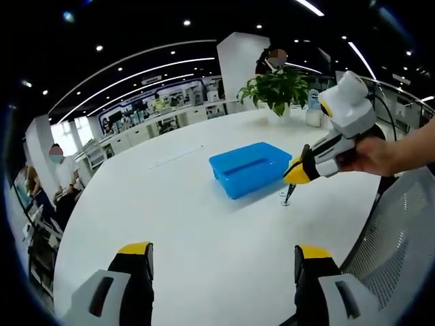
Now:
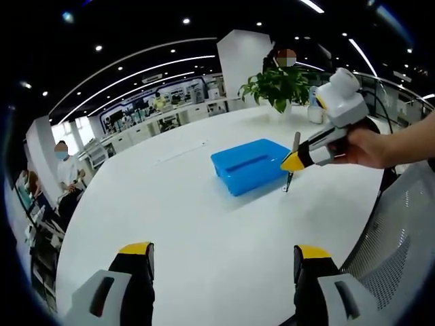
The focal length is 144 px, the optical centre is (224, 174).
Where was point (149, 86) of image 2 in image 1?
[148, 87]
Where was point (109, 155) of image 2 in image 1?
[108, 156]
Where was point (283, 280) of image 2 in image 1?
[280, 282]
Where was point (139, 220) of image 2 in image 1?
[137, 222]
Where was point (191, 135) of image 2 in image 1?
[189, 137]
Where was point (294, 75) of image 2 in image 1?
[293, 78]
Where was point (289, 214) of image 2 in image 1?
[287, 218]
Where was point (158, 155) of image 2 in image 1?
[157, 157]
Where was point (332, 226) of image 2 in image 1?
[329, 229]
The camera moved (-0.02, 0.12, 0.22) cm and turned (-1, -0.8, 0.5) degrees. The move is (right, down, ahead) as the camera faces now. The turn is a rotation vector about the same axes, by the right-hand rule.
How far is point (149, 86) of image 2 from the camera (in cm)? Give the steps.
Match in image 1: (148, 87)
Lens distortion: too large to triangulate
Depth by eye ≈ 364.0 cm
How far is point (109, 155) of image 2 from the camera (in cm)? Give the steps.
Match in image 1: (108, 156)
Lens distortion: too large to triangulate
Depth by eye ≈ 197.1 cm
